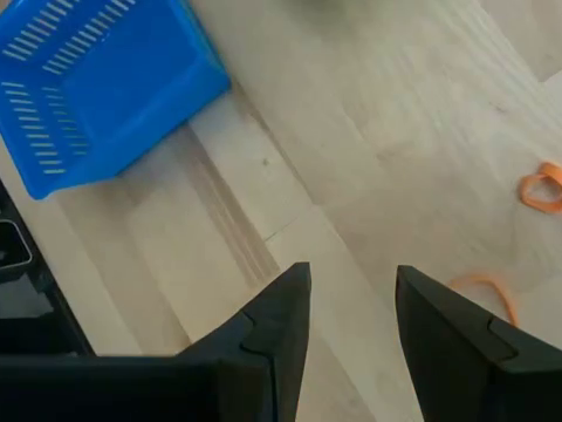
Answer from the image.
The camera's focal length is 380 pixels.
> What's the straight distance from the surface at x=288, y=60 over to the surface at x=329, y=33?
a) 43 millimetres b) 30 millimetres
b
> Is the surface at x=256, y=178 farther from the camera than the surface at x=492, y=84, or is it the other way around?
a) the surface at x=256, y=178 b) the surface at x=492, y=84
a
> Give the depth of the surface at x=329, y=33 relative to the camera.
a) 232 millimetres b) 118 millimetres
a
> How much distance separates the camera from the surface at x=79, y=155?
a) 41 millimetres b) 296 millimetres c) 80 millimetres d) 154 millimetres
b
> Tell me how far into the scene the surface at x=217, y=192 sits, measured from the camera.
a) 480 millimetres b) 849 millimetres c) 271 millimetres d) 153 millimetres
c
